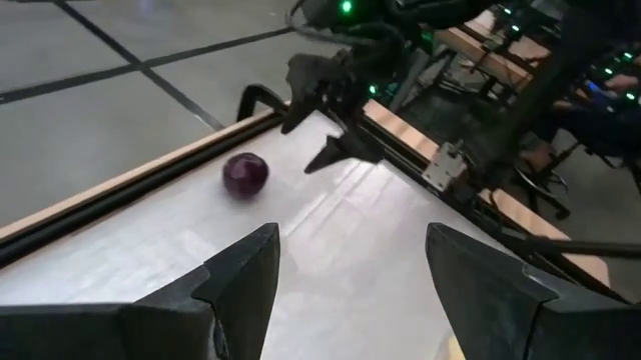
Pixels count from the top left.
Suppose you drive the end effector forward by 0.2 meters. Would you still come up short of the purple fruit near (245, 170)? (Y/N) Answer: Y
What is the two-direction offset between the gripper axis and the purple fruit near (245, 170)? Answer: left by 0.121 meters, down by 0.084 meters
